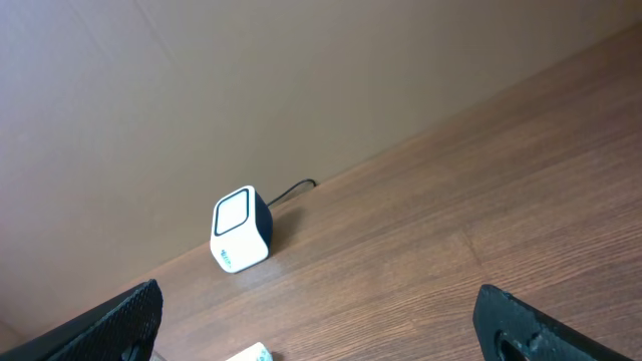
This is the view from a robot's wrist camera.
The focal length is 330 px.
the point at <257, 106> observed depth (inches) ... 22.8
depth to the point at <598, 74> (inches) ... 17.5
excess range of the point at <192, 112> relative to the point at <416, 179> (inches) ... 4.4
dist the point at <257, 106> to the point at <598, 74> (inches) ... 20.2
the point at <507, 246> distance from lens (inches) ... 11.8
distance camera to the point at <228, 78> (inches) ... 21.9
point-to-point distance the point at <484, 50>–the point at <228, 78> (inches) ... 16.9
